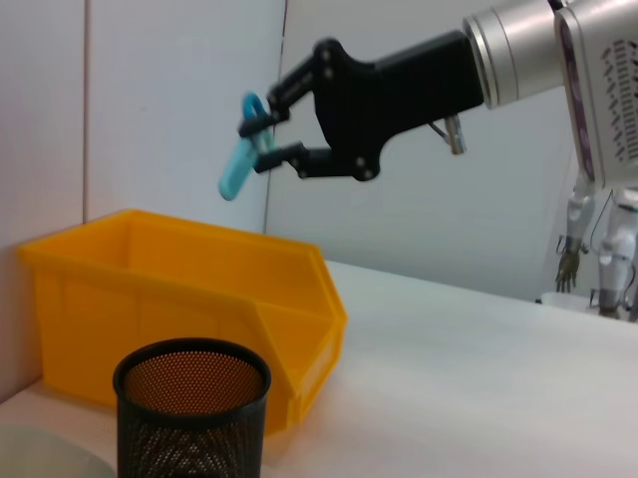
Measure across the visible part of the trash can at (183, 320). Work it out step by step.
Real size ≈ 24.9 cm
Opposite edges: (31, 291), (341, 350)
Size in the image = √((341 - 31)² + (350 - 291)²) = 316 px
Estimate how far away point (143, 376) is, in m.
0.35
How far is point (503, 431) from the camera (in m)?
0.49
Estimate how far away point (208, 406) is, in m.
0.37
